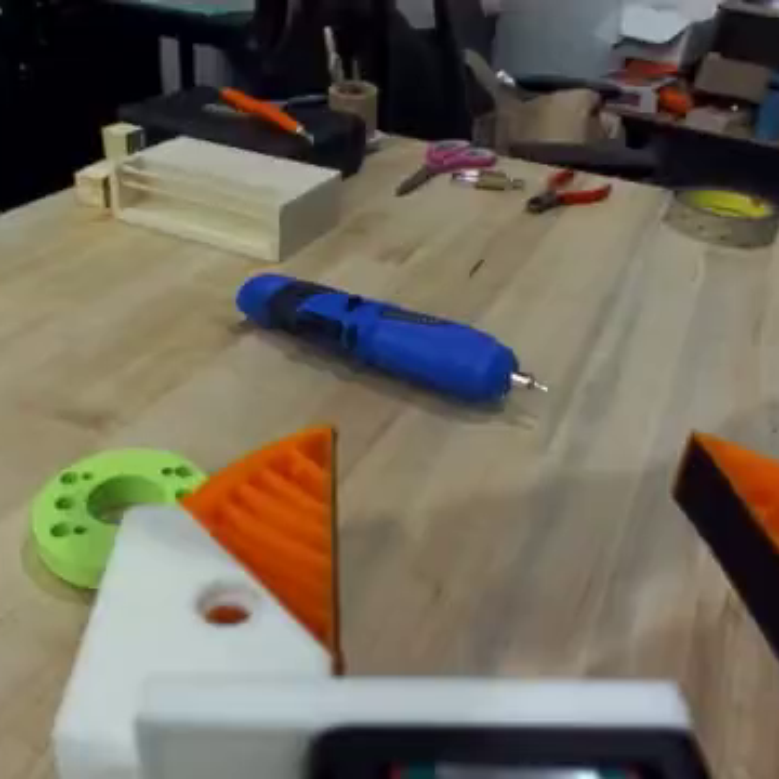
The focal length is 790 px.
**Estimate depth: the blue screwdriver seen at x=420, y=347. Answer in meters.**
0.502 m or so.

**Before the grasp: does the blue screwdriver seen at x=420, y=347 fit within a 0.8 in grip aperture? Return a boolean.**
false

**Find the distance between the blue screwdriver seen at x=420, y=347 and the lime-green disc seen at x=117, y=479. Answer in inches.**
roughly 8.2 in

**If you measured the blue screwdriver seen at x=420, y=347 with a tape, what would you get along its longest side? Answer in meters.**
Looks like 0.224 m.

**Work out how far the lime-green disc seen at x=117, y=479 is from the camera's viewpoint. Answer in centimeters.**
About 40.5 cm.

